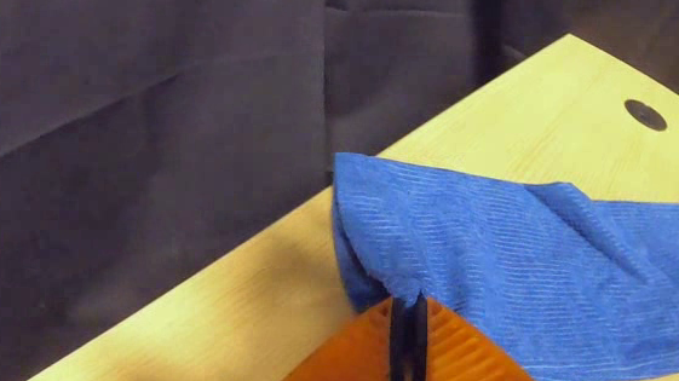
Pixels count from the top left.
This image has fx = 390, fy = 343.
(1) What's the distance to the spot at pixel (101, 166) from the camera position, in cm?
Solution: The spot at pixel (101, 166) sits about 45.1cm away.
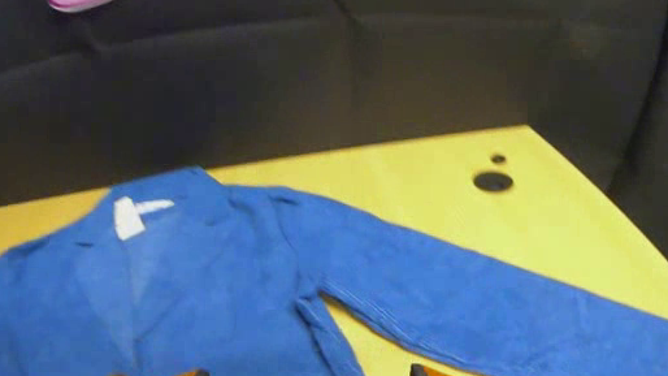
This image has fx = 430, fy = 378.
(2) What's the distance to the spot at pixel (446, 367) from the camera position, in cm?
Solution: The spot at pixel (446, 367) sits about 31.0cm away.
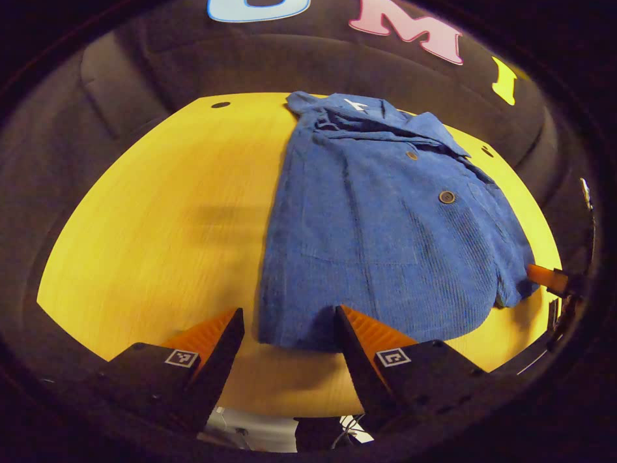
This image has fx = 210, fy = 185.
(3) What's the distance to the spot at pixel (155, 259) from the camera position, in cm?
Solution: The spot at pixel (155, 259) sits about 15.8cm away.
